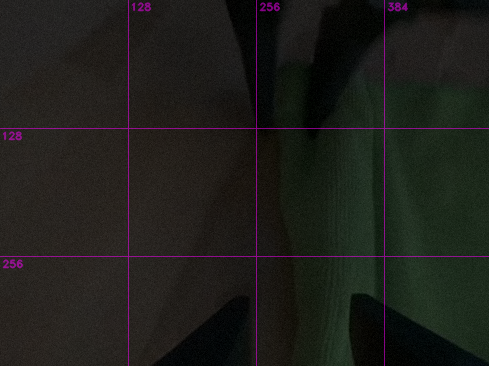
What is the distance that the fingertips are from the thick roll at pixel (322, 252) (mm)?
Roughly 98mm
